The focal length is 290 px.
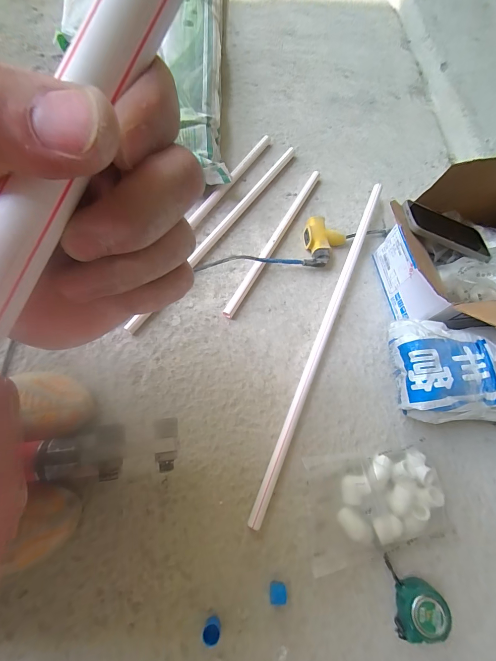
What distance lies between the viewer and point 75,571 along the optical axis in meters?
0.416

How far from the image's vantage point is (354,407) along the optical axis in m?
0.546

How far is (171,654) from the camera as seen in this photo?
0.391 metres

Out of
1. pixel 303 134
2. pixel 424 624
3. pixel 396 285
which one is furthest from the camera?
pixel 303 134

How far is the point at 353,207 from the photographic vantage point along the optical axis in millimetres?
719

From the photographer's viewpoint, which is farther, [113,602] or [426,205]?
[426,205]

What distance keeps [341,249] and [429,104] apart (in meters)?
0.648

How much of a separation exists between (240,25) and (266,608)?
143.6cm

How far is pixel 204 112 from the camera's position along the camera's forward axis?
0.672m

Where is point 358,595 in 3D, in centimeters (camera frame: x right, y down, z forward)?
(15.9, 38.2, 42.7)

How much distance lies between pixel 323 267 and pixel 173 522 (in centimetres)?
55.4

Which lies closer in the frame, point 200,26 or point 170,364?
point 170,364

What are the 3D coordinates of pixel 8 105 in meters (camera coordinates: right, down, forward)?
(-0.059, -0.055, 0.071)

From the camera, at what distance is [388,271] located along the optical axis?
2.019ft

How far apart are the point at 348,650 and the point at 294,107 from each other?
1.138 metres

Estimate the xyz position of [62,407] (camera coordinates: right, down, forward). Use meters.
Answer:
(-0.288, 0.119, 0.451)

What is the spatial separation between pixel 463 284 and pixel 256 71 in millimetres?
899

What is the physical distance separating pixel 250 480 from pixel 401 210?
0.500 metres

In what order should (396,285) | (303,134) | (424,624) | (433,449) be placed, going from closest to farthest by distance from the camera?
(424,624)
(433,449)
(396,285)
(303,134)

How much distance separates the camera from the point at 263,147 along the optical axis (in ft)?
2.473

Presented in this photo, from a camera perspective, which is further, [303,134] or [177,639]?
[303,134]

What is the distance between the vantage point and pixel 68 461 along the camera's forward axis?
38.4 cm

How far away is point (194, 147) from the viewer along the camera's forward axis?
0.636 metres
